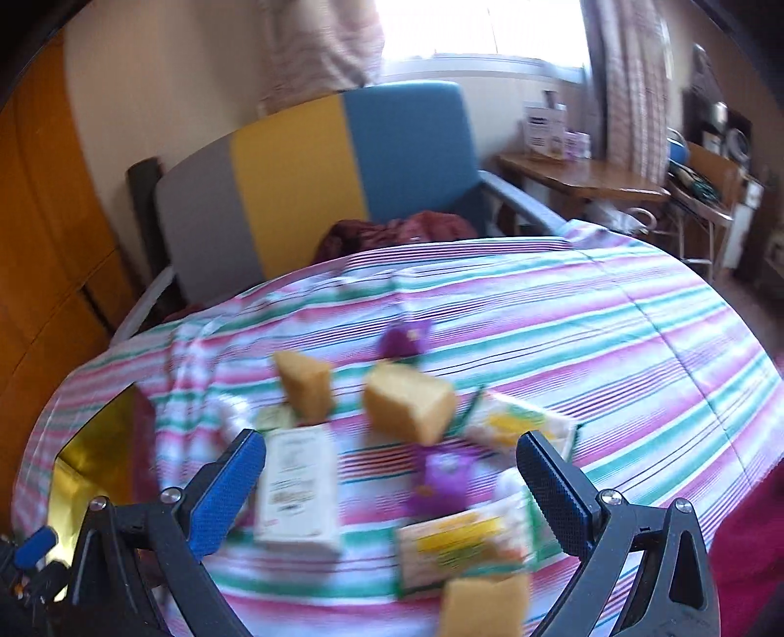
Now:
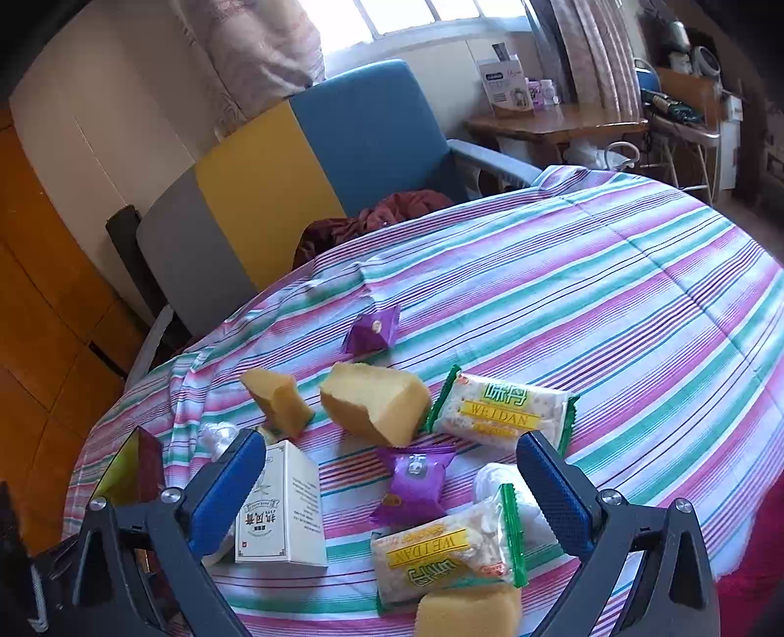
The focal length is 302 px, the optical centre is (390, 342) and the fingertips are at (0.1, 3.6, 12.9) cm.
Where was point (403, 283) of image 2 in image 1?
[434, 300]
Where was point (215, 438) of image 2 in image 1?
[230, 412]
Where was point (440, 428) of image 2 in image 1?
[466, 434]
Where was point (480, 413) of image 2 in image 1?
[504, 426]
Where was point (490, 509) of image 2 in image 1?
[515, 504]
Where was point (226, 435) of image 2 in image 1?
[242, 411]
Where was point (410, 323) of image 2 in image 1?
[440, 337]
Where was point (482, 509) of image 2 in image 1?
[508, 504]
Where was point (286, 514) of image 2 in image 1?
[321, 496]
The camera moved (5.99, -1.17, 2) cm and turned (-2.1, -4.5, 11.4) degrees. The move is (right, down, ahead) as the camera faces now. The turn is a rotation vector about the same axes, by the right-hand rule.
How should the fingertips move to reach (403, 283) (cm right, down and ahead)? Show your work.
Same point in image 1: (434, 300)
Lens distortion: small
Without the rotation = (434, 300) rotated by (2.1, 4.5, -11.4) degrees = (448, 278)
Disparity in x = 448 - 403 = 45 px
Pixels from centre = 448 - 390 = 58 px
Depth = (focal length * move right - pixels from centre * move ahead) / disparity = (302 * 5.99 - 58 * 2) / 45 = (1808.98 - 116) / 45 = 1692.98 / 45 = 37.6 cm
Right of the camera = (x - centre x) * depth / focal length = (403 - 390) * 37.6 / 302 = 1.6 cm
Down from the camera = (y - centre y) * depth / focal length = (283 - 342) * 37.6 / 302 = -7.3 cm
From the fingertips = (right, down, depth) - fingertips = (1.6, -7.3, 37.6) - (0.1, 3.6, 12.9) = (1.5, -10.9, 24.7) cm
Is that point where the fingertips would close? no
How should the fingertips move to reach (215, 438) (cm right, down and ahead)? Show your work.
Same point in image 1: (230, 412)
Lens distortion: too large to triangulate
Depth ≈ 27.1 cm
Right of the camera ≈ -18.7 cm
Down from the camera ≈ 10.2 cm
From the fingertips = (right, down, depth) - fingertips = (-18.7, 10.2, 27.1) - (0.1, 3.6, 12.9) = (-18.8, 6.6, 14.2) cm
Is that point where the fingertips would close? no
